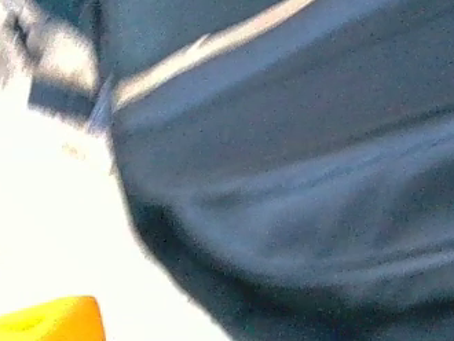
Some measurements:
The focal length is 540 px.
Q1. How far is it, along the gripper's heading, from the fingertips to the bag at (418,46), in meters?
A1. 0.102

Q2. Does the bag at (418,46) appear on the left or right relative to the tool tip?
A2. right

